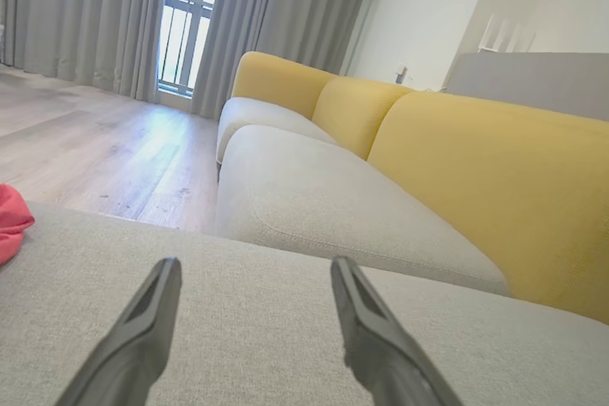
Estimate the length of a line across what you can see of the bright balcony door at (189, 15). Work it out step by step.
True size ≈ 43.2 cm
Endpoints: (162, 10), (209, 20)
Size in the image = √((209 − 162)² + (20 − 10)²) = 48 px
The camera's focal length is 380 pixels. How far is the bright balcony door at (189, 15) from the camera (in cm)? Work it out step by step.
Depth = focal length × true size / size in the image = 380 × 43.2 / 48 = 342.0 cm
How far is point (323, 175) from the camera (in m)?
0.977
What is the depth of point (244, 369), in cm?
26.4
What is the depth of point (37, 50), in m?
3.299
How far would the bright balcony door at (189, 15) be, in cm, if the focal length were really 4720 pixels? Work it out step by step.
Depth = focal length × true size / size in the image = 4720 × 43.2 / 48 = 4248.0 cm
